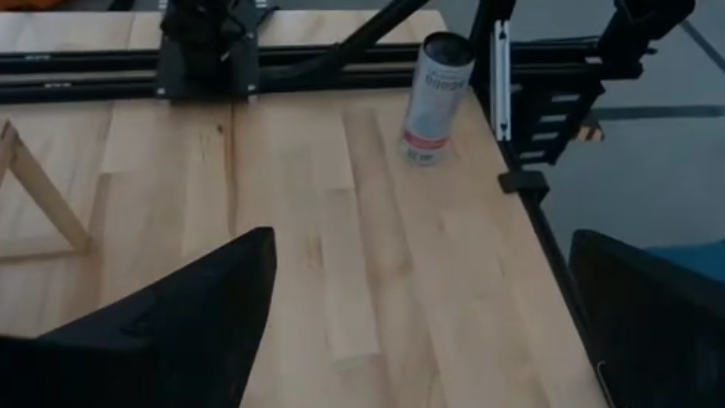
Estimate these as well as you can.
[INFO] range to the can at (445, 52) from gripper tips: 40.2 cm
